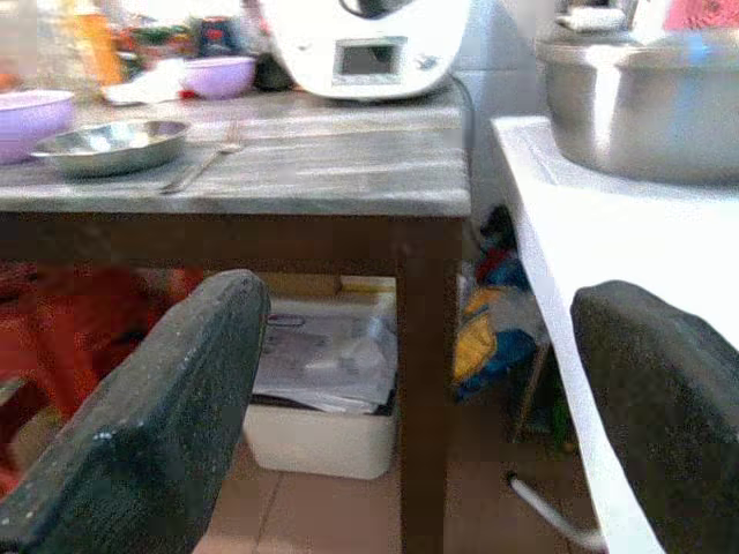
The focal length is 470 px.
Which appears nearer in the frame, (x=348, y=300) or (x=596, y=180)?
(x=596, y=180)

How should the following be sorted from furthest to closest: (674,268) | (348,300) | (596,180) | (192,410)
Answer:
(348,300)
(596,180)
(674,268)
(192,410)

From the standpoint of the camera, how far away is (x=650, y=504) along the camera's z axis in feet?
0.246

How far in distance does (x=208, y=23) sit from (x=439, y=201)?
82.1 cm

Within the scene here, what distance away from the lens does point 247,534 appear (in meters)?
0.905

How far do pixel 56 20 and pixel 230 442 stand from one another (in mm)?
1196

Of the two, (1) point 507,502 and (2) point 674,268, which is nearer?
(2) point 674,268

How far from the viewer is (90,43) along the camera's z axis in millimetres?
882

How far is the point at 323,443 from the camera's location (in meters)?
0.952

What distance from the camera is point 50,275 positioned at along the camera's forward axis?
2.838 feet

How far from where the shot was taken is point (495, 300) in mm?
801

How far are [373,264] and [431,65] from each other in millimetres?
409

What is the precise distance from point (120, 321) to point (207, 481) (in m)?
0.930

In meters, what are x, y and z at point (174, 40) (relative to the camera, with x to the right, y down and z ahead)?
(-0.387, -0.454, 0.933)

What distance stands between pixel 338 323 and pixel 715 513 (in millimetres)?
958

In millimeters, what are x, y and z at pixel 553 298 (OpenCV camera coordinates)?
(107, 17, 274)

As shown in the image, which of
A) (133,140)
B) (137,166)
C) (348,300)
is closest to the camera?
(137,166)

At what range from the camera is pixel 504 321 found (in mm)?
787

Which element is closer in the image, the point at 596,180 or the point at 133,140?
the point at 596,180

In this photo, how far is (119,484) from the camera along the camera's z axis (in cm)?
5.5

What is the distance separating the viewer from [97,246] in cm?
48.6

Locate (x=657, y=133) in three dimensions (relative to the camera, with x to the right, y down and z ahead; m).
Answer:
(0.227, -0.108, 0.372)

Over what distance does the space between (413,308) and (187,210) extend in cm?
23.6
